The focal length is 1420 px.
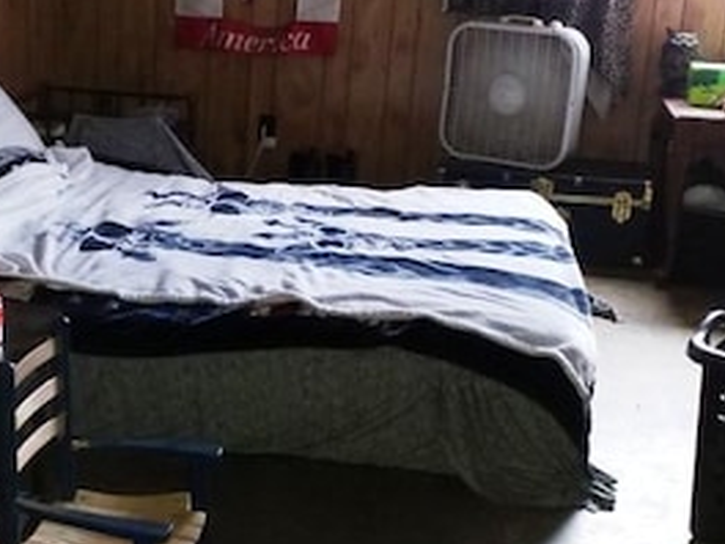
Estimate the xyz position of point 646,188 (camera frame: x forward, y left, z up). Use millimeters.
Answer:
(5047, -965, 286)

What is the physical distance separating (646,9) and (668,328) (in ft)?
4.41

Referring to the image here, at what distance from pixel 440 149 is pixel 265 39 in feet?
2.59

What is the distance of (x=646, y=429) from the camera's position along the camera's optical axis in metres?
3.75

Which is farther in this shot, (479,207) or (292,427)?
(479,207)

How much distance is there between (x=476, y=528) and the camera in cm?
312

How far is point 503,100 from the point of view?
5056 millimetres

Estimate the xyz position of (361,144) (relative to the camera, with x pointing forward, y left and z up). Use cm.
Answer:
(554, 1, 49)

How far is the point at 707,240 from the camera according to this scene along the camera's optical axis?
4962 mm

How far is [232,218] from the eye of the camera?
13.0 ft

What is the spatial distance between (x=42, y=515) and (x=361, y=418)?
1.06 meters

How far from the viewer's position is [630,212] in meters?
5.07

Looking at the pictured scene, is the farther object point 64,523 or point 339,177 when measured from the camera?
point 339,177

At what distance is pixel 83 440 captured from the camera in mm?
2898

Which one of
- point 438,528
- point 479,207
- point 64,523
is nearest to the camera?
point 64,523

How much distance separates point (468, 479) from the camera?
10.7ft

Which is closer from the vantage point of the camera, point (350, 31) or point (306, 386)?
point (306, 386)

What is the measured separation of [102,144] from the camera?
4.75 m

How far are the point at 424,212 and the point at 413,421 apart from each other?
1.01 metres

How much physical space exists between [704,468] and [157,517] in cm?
119

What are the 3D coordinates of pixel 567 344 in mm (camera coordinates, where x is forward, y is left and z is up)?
(3227, -448, -162)

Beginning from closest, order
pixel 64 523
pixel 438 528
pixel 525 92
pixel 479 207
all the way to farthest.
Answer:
pixel 64 523
pixel 438 528
pixel 479 207
pixel 525 92

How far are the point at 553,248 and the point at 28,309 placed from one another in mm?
1684
